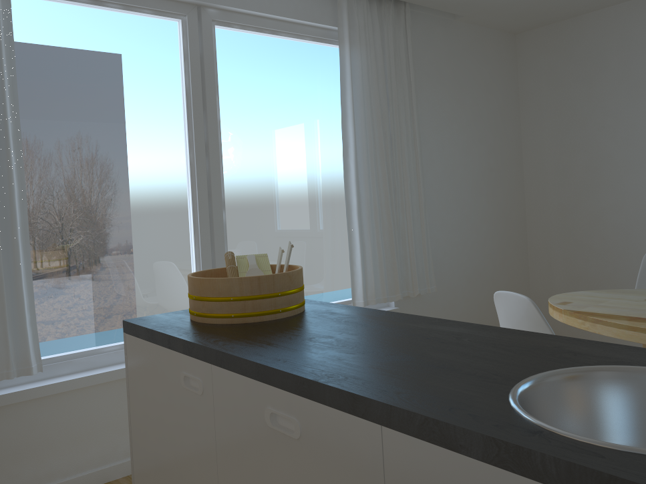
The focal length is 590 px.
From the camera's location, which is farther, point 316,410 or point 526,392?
point 316,410

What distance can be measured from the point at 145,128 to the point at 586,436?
2666 millimetres

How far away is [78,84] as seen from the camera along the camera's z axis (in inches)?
115

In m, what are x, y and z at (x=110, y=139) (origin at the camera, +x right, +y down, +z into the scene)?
(-1.09, -0.53, 3.02)

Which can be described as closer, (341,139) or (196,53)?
(196,53)

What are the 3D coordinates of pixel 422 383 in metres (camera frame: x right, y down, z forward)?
(0.18, 0.26, 1.10)

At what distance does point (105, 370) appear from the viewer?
2.93 meters

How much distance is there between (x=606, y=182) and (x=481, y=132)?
104 cm

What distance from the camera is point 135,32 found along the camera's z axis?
309 cm

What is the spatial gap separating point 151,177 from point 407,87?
1.99m

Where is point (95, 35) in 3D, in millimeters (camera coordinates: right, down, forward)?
(-1162, -1052, 2961)

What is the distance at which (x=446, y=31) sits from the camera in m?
4.54

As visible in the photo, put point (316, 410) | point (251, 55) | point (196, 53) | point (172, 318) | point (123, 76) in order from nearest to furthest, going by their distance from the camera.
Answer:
1. point (316, 410)
2. point (172, 318)
3. point (123, 76)
4. point (196, 53)
5. point (251, 55)

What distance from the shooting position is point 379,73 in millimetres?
3990

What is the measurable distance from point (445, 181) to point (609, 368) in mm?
3511

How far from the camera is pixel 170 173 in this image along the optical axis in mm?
3232

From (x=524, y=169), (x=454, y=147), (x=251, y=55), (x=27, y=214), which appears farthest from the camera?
(x=524, y=169)

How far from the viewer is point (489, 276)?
489 centimetres

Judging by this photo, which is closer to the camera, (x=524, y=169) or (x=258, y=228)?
(x=258, y=228)

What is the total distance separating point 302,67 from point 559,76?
238cm

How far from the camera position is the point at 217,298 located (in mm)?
1781

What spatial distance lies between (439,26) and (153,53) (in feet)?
7.72

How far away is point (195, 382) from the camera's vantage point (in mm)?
1593
